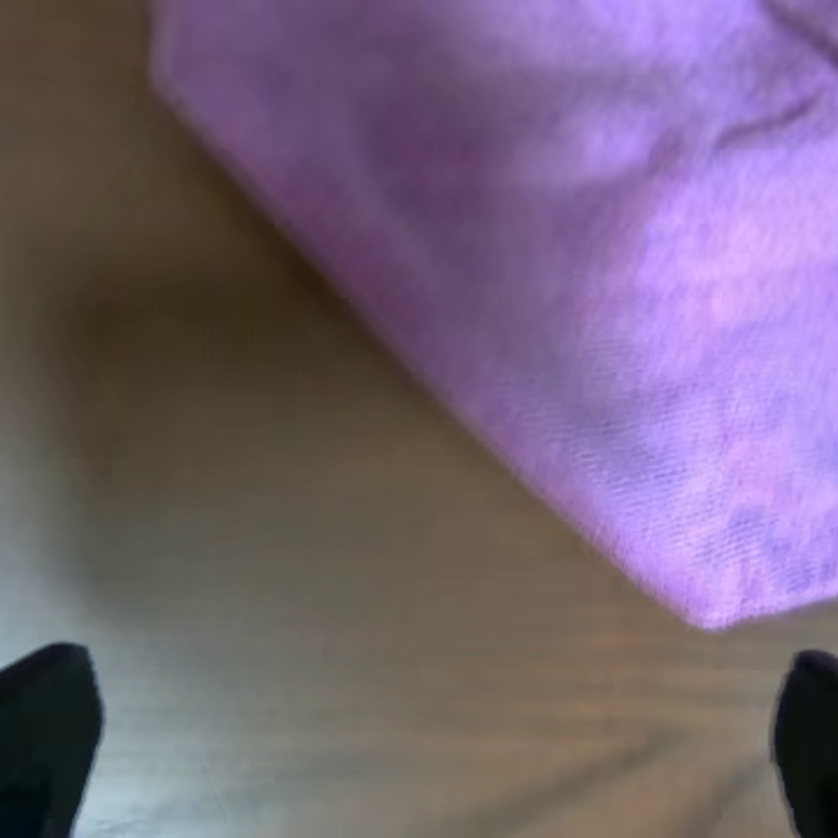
end-effector offset to the purple cloth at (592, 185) (metres; positive means right and down and forward): [0.044, -0.040, 0.137]
